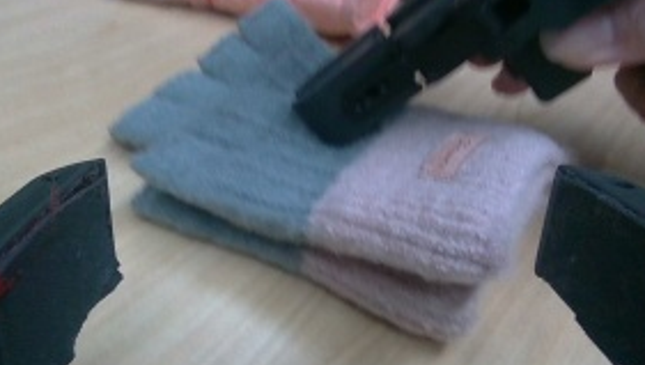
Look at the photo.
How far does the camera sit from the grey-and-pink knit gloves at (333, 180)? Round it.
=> 16 cm.
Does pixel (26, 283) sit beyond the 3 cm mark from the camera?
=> Yes.
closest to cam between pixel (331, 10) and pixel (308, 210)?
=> Pixel (308, 210).
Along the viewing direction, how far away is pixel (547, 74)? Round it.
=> 16 cm.
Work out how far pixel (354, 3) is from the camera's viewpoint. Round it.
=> 27 cm.
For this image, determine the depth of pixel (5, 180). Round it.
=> 18 cm.
